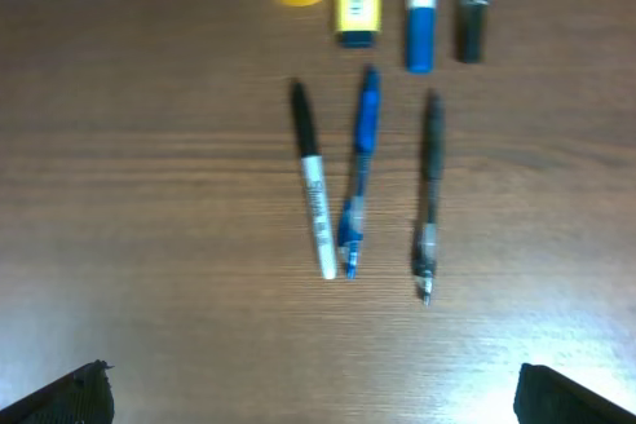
<question>Is the black pen at (305, 135) on the gripper's right or left side?</question>
<answer>left</answer>
<question>Where does the blue pen at (352, 224) sit laterally compared with the fingertips?</question>
<answer>right 2 centimetres</answer>
<question>Compute the up-down displacement of the black pen at (305, 135) from the gripper's pointing axis in the tool frame.</question>
<answer>up 1 centimetre</answer>
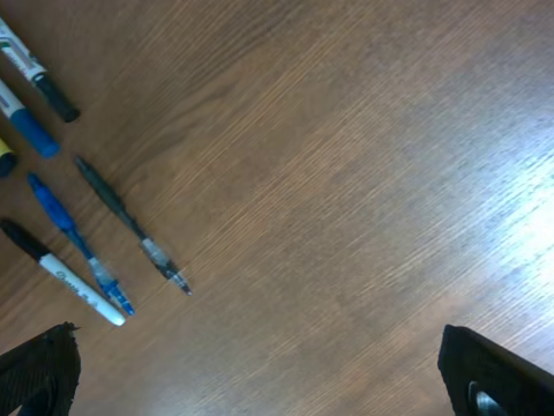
<question>Is the blue pen at (60, 217) on the gripper's right or left side?</question>
<answer>left</answer>
<question>Where does the dark blue cap at (24, 121) sit laterally compared with the fingertips?</question>
<answer>left 19 centimetres</answer>
<question>Compute the up-down displacement of the dark blue cap at (24, 121) from the gripper's pointing axis in the tool frame.</question>
<answer>up 1 centimetre</answer>
